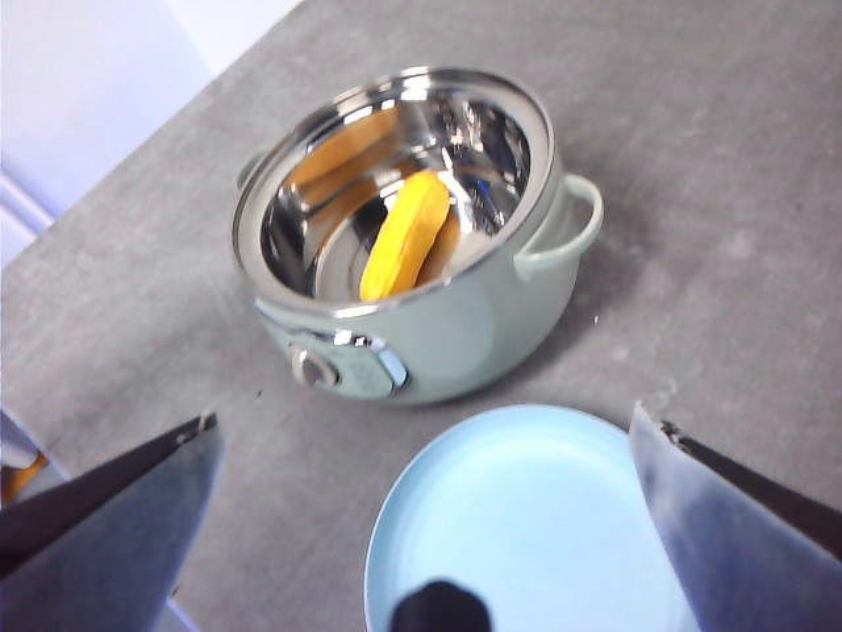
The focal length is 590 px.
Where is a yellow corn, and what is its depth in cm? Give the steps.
Location: (404, 237)
Endpoints: (381, 228), (429, 252)
Span in pixels = √((429 - 381)² + (252 - 228)²) = 54 px
Actual span ≈ 4.2 cm
Depth = focal length · actual span / span in pixels = 590 · 4.2 / 54 = 45.9 cm
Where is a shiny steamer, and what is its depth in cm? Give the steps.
Location: (434, 336)
Endpoints: (268, 332), (556, 149)
Span in pixels = √((556 - 268)² + (332 - 149)²) = 341 px
Actual span ≈ 22.5 cm
Depth = focal length · actual span / span in pixels = 590 · 22.5 / 341 = 38.9 cm
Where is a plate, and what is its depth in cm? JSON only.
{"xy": [528, 526], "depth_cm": 37.6}
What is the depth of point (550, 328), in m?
0.43
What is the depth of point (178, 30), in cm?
143.0
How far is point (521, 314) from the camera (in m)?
0.39
